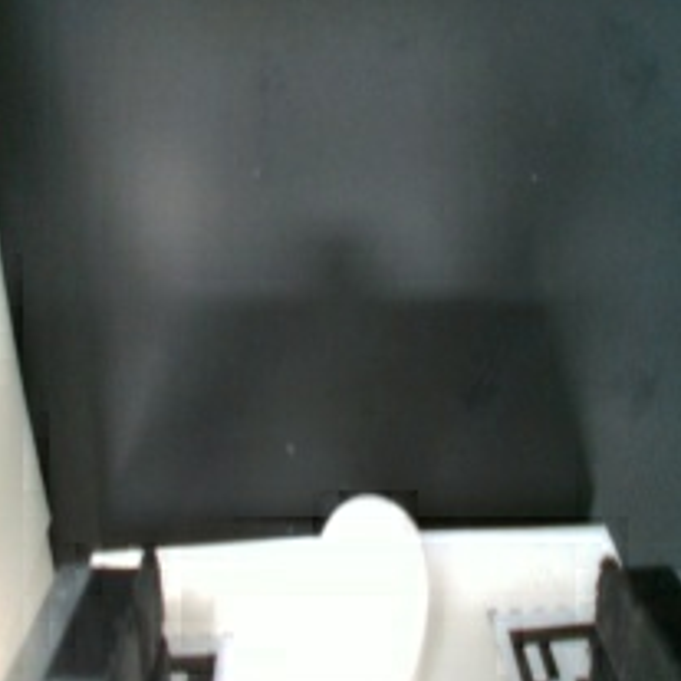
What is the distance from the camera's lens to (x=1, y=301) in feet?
0.30

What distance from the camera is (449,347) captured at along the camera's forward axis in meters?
0.10

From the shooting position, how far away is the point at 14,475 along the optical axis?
95mm

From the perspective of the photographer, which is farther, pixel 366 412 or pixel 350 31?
pixel 366 412

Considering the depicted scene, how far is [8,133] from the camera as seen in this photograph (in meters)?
0.09

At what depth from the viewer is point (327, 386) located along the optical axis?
104mm

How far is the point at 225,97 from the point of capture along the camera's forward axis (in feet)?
0.28

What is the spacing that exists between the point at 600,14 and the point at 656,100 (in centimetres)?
1.5

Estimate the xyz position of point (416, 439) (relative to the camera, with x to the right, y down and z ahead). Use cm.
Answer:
(1.6, 1.2, 10.9)

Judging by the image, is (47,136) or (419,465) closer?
(47,136)

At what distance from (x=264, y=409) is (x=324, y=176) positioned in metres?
0.03

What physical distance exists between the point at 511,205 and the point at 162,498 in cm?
7.7

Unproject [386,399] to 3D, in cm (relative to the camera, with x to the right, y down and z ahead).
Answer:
(0.9, 0.7, 10.6)

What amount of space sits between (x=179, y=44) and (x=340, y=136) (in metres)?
0.03

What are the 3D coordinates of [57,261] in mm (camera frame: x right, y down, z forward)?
(-50, -8, 93)

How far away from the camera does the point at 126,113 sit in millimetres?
86

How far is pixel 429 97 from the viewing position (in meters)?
0.09

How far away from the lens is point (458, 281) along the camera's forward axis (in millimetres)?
99

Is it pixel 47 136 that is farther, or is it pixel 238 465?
pixel 238 465
